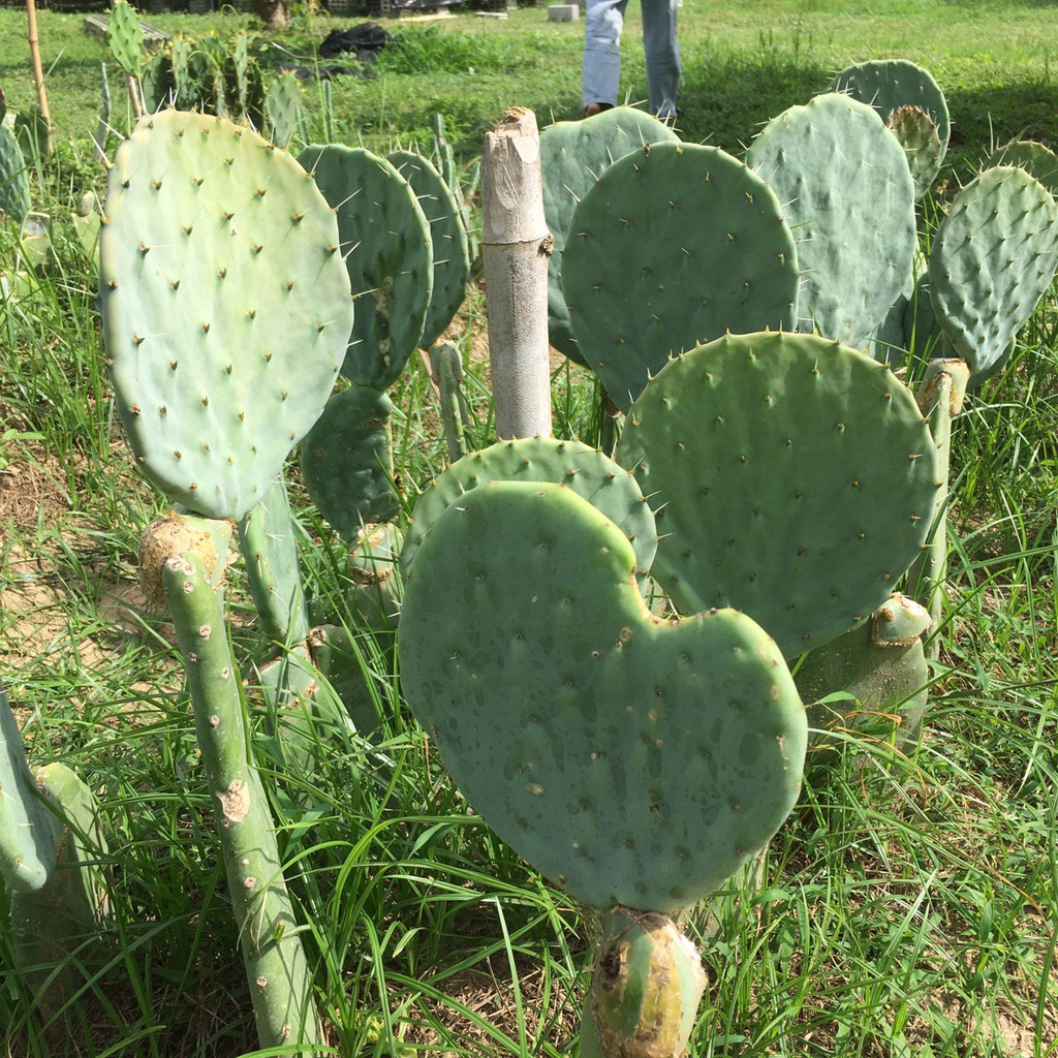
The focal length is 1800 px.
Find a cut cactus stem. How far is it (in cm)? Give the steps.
Location: (939, 422)
Endpoints: (929, 656), (945, 360)
Size in the image = √((945 − 929)² + (656 − 360)²) = 296 px
Physical size ≈ 27.8 cm
Depth = focal length × physical size / size in the image = 1800 × 27.8 / 296 = 169.1 cm
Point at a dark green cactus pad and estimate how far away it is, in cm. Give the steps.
Location: (595, 704)
Endpoints: (433, 529), (744, 860)
Size in the image = √((744 − 433)² + (860 − 529)²) = 454 px
Physical size ≈ 28.6 cm
Depth = focal length × physical size / size in the image = 1800 × 28.6 / 454 = 113.4 cm
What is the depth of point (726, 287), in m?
1.546
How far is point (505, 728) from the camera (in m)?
1.183
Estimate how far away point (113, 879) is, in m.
1.442
